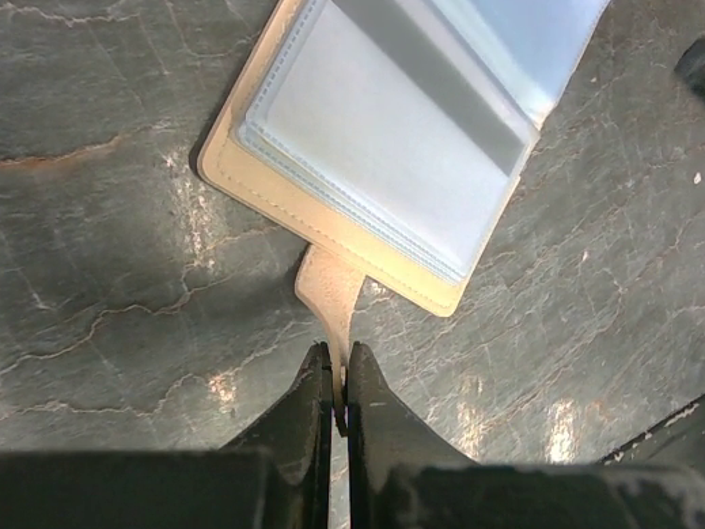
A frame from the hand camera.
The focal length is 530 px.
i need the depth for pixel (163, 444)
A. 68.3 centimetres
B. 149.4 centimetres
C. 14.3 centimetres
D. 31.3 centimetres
C.
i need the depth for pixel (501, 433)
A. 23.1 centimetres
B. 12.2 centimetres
A.
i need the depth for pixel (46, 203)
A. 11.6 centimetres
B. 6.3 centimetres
A.
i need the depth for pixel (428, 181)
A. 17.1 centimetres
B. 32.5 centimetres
A.
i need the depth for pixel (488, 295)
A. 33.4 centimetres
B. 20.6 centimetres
B.
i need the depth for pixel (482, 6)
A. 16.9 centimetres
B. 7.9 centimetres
A.
